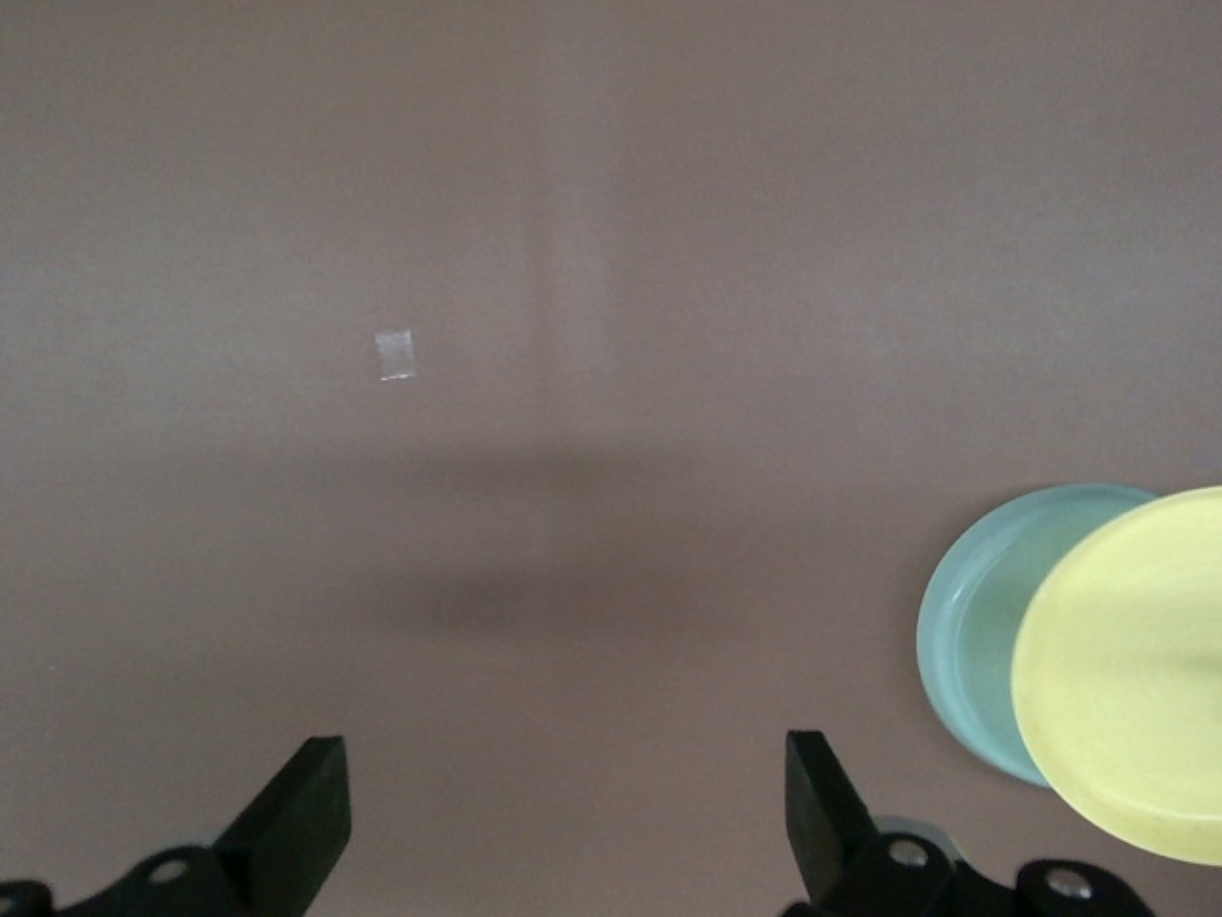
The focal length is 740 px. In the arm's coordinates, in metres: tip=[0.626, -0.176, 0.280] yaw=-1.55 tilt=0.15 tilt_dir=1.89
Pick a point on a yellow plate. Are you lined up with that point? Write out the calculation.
Yellow plate: at (1117, 650)
Spot straight below the gripper: (668, 506)
Offset right in the picture ≈ 0.209 m
Offset up in the picture ≈ -0.046 m
Picture right, in the arm's axes = (cos(yaw), sin(yaw)) = (cos(-1.55), sin(-1.55)) = (0.021, -1.000)
Picture up, in the arm's axes = (-sin(yaw), cos(yaw)) = (1.000, 0.021)
Move = offset right · picture right + offset up · picture up = 0.209 · (0.021, -1.000) + (-0.046) · (1.000, 0.021) = (-0.042, -0.210) m
New position = tip + move = (0.626, -0.176) + (-0.042, -0.210) = (0.584, -0.386) m
Distance to move = √((-0.042)² + (-0.210)²) = 0.214 m
Lined up (within 0.02 m)? 0.214 ≥ 0.02, so no
